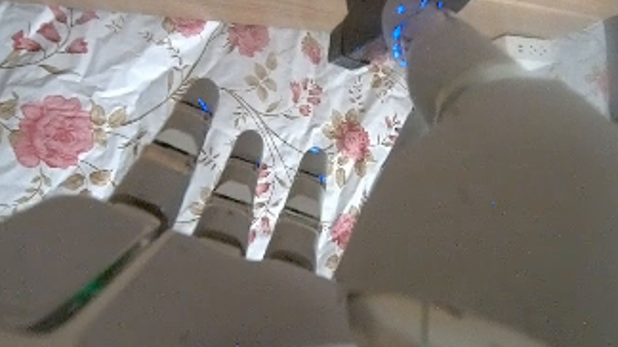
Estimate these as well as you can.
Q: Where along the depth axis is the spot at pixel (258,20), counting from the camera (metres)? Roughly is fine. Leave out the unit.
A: 0.60
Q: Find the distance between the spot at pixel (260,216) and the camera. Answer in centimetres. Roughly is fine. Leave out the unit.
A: 58
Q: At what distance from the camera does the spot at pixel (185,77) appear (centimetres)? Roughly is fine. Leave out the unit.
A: 58
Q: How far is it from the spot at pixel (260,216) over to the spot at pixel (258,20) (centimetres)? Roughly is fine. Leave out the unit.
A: 25
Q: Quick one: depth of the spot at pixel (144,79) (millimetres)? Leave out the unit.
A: 555
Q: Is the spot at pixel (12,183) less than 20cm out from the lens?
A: no
